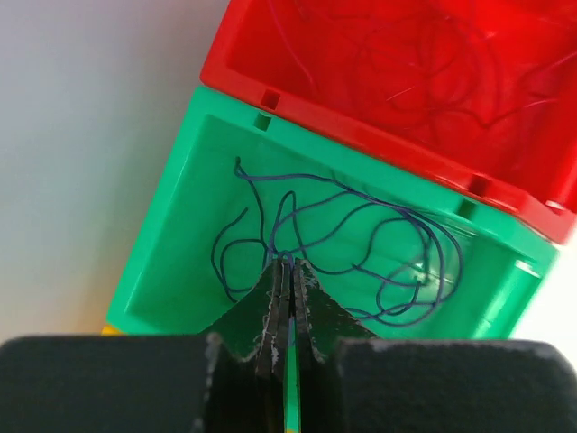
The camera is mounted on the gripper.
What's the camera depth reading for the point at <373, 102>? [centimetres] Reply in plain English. Roughly 22.4 cm.
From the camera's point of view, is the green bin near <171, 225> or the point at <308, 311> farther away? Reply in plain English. That's the green bin near <171, 225>.
